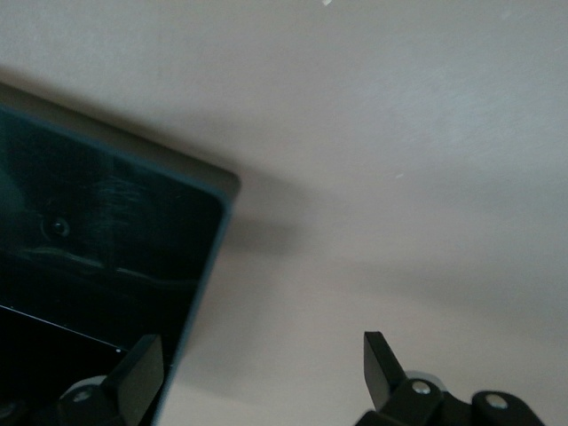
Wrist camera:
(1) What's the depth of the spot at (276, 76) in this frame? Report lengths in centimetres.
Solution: 28 centimetres.
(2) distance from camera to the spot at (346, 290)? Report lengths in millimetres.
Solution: 333 millimetres.
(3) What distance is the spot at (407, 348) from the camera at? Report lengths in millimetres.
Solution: 346 millimetres.
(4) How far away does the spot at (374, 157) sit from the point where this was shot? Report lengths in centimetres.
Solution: 30 centimetres.
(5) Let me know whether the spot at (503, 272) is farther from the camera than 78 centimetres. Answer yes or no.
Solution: No.
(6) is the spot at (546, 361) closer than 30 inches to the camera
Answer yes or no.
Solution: Yes.
